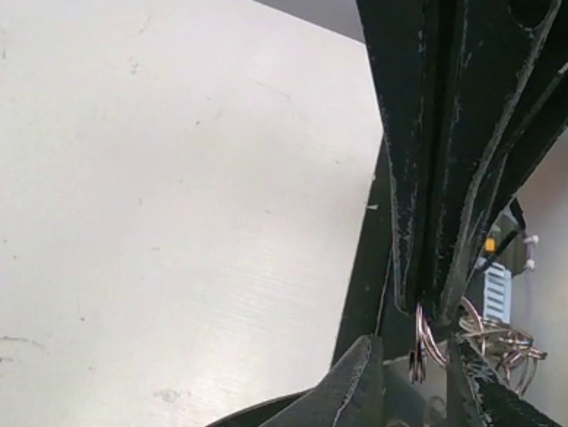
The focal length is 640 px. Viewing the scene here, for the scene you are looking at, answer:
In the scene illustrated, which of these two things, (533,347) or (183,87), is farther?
(183,87)

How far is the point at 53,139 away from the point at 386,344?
34.0 cm

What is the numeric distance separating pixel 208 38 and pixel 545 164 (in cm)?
41.2

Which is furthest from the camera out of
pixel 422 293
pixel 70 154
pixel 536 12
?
pixel 70 154

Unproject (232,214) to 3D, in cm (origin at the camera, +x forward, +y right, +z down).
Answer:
(60.1, -4.3, 0.2)

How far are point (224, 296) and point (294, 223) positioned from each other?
104 mm

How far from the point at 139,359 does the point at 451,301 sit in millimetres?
390

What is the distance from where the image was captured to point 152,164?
0.617 m

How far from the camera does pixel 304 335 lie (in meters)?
0.540

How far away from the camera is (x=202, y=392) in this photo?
49.4 centimetres

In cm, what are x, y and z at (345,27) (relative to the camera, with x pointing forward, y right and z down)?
(84.1, 8.2, -23.9)

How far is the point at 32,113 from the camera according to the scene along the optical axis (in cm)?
62.7

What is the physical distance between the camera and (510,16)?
11.3 centimetres

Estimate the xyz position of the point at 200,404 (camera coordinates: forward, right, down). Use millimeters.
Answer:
(488, -61, 143)

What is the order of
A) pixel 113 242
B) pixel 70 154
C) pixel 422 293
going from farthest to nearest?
pixel 70 154 > pixel 113 242 > pixel 422 293

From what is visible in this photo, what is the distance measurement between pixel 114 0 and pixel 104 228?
29.4cm

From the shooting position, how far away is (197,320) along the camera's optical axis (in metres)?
0.530

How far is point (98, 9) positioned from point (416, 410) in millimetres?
520

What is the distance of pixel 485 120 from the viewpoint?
0.123m

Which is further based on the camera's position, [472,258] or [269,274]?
[269,274]

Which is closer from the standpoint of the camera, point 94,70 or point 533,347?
point 533,347

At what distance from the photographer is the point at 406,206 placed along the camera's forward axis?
0.140 meters

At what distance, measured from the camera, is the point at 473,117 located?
0.408ft
